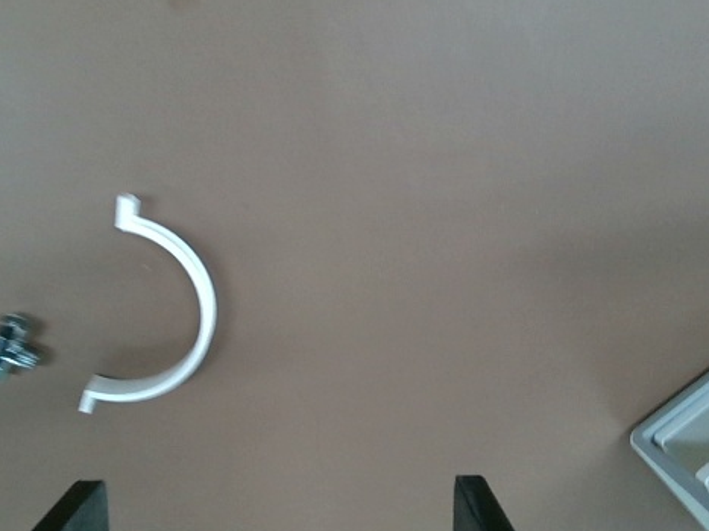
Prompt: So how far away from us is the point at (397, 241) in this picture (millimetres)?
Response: 507

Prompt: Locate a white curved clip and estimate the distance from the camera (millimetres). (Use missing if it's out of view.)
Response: (207, 310), 494 mm

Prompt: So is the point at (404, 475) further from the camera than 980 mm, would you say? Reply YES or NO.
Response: NO

